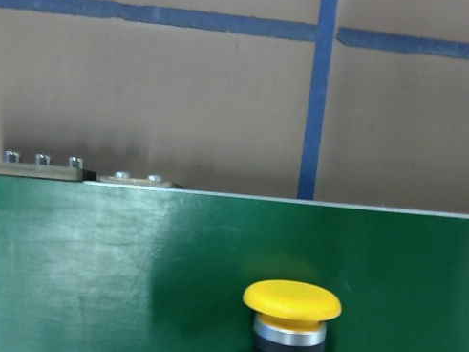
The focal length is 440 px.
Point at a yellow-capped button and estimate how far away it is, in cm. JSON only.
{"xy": [295, 300], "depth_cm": 18.9}
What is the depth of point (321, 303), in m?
0.191
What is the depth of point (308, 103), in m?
0.261
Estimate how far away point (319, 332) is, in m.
0.188
